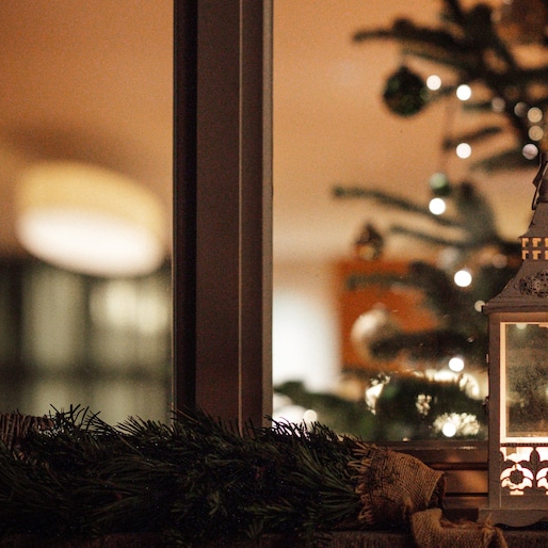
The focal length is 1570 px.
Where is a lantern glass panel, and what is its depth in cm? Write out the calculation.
Location: (546, 382)
Endpoints: (546, 323), (546, 440)
Size in pixels = 440 - 323 = 117 px
Real size ≈ 12.4 cm
Depth = focal length × real size / size in pixels = 1570 × 12.4 / 117 = 166.4 cm
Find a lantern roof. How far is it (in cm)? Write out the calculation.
Location: (547, 257)
Endpoints: (547, 152), (547, 310)
Size in pixels = 310 - 152 = 158 px
Real size ≈ 16.6 cm
Depth = focal length × real size / size in pixels = 1570 × 16.6 / 158 = 164.9 cm
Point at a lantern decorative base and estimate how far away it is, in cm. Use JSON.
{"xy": [547, 517], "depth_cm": 163.2}
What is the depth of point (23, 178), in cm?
186.6
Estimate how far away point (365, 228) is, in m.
1.878
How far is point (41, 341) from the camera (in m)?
1.861
